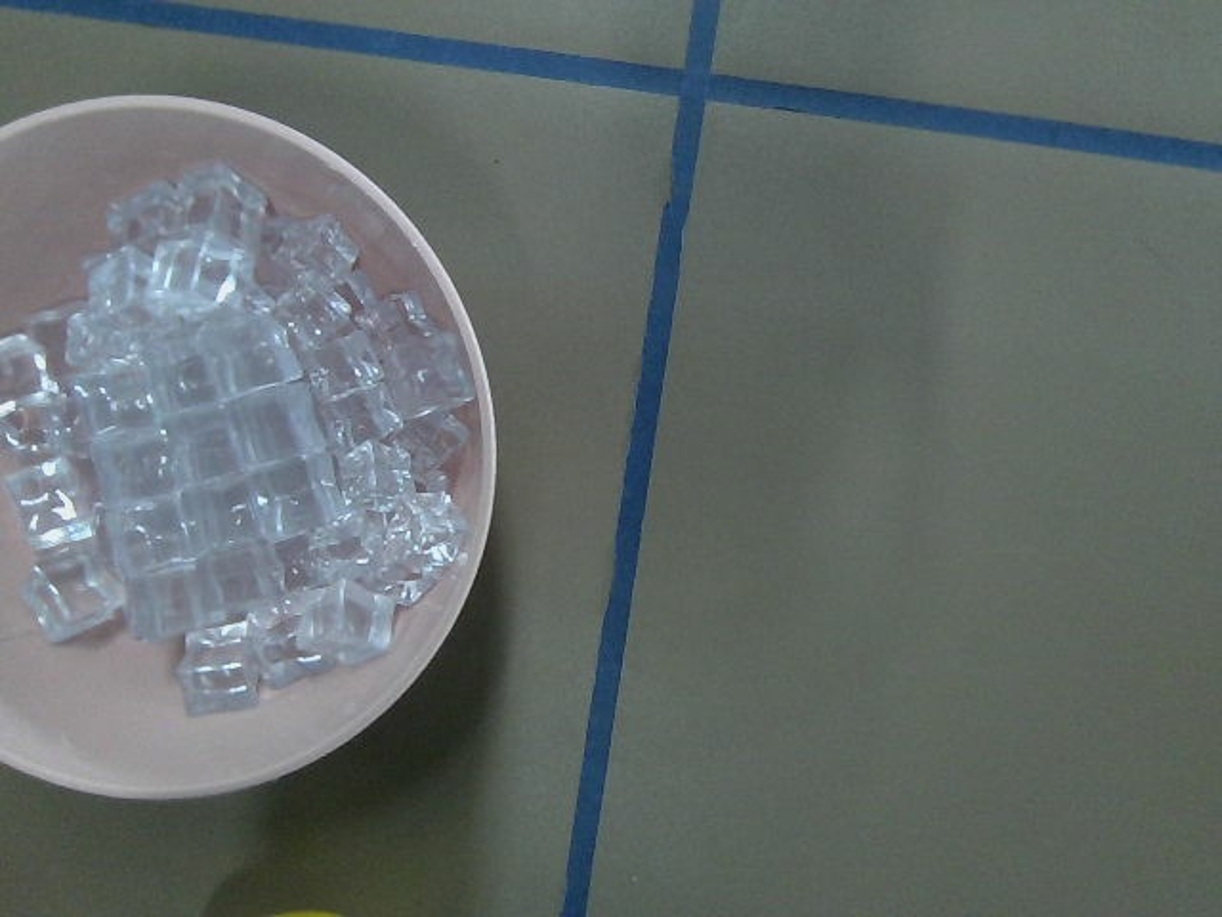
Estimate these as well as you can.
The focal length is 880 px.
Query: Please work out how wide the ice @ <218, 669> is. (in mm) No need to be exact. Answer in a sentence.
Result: The physical width of the ice @ <218, 669> comes out to 25 millimeters.
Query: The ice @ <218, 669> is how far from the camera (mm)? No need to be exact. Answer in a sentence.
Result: The ice @ <218, 669> has a depth from the camera of 302 millimeters.
